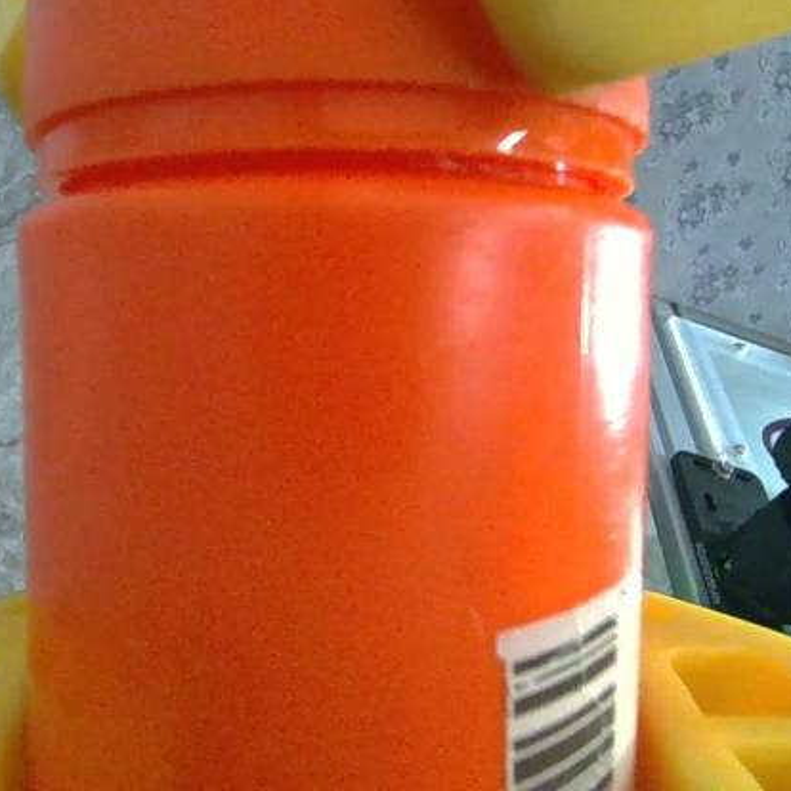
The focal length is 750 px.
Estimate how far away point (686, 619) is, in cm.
7.3
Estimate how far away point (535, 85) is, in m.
0.048
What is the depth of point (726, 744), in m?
0.055
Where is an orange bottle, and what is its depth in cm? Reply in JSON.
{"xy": [337, 266], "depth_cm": 4.5}
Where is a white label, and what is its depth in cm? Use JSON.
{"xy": [570, 662], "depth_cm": 5.2}
